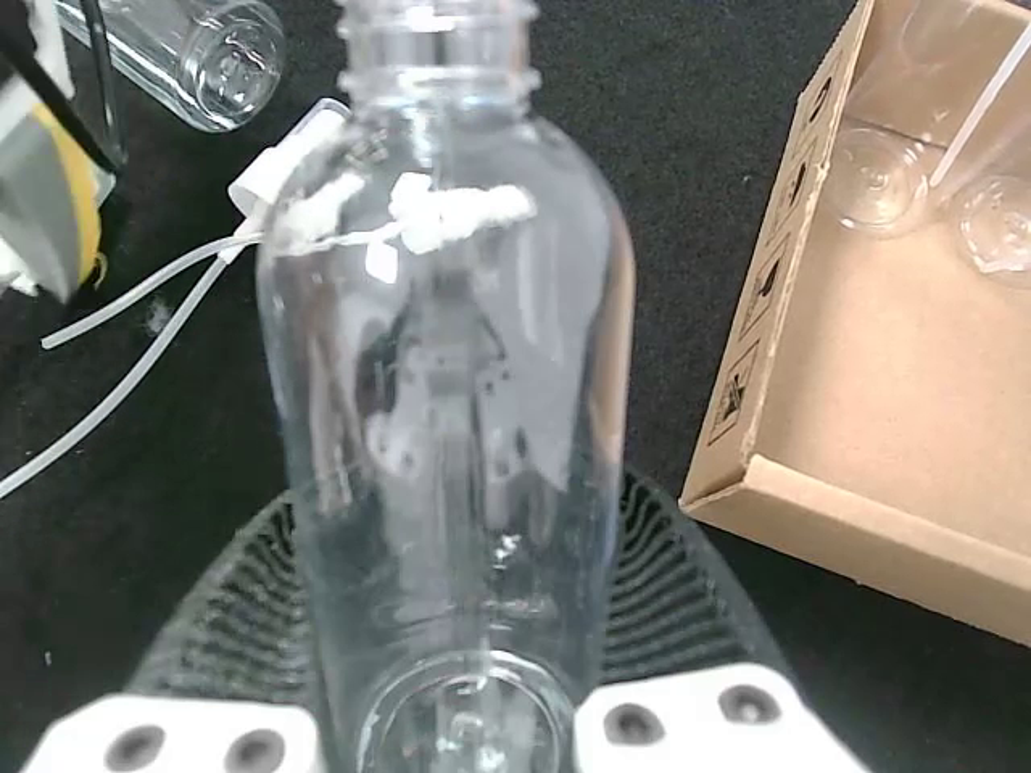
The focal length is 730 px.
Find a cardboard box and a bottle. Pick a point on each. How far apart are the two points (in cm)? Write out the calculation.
Cardboard box: at (864, 450), depth ≈ 21.1 cm
Bottle: at (210, 57), depth ≈ 20.8 cm
Difference across the image ≈ 21.7 cm
Depth difference = 21.1 − 20.8 = 0.3 cm
Total distance = √(difference across the image² + depth difference²) = √(21.7² + 0.3²) = 21.7 cm
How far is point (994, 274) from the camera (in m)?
0.23
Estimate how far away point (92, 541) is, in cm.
19.1
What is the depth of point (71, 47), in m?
0.24
